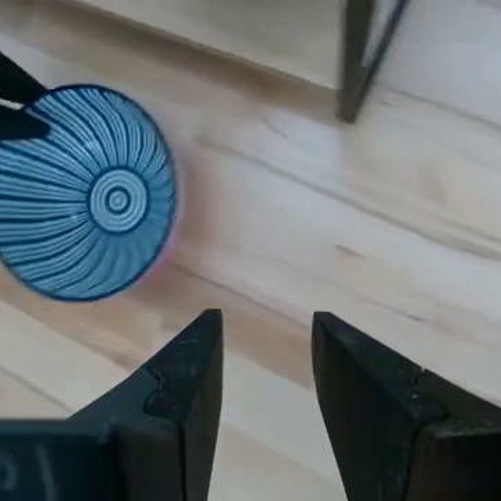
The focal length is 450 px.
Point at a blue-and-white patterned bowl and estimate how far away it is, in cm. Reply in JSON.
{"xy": [80, 188], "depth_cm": 28.6}
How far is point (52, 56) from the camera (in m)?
0.32
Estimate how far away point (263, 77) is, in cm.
28.2
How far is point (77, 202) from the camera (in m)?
0.29
